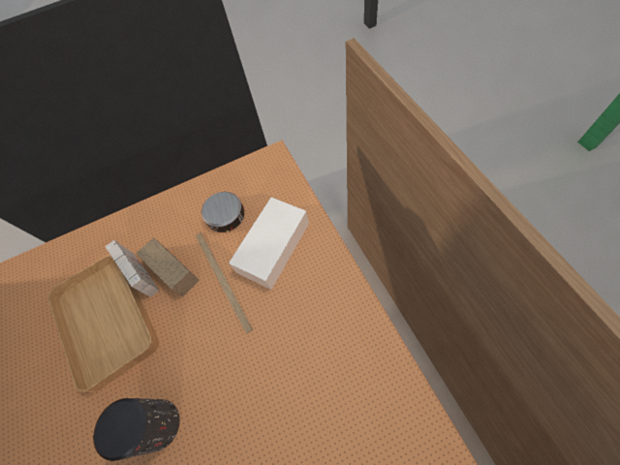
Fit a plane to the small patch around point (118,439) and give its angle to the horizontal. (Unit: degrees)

About 0°.

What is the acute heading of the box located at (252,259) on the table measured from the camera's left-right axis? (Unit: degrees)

About 63°.

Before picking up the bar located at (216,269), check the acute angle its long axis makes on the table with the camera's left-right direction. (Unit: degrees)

About 58°.

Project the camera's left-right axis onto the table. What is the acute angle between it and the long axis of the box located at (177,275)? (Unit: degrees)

About 41°.

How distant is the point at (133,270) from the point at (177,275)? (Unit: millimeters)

About 79 mm.

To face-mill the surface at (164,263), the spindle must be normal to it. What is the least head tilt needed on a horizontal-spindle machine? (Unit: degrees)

About 90°.

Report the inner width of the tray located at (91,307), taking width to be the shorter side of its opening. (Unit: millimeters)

About 137 mm.

